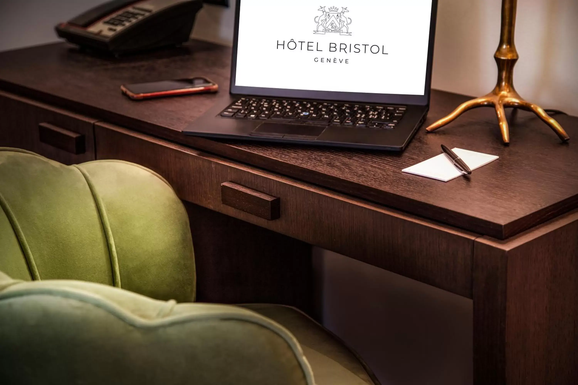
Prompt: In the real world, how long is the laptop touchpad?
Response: 0.10 meters

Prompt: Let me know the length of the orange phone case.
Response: 0.15 meters

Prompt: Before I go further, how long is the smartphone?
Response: 0.15 meters

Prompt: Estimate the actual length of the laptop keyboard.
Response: 0.26 meters

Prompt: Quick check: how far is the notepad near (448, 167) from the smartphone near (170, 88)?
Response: 0.51 meters

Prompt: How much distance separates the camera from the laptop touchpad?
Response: 1.45 meters

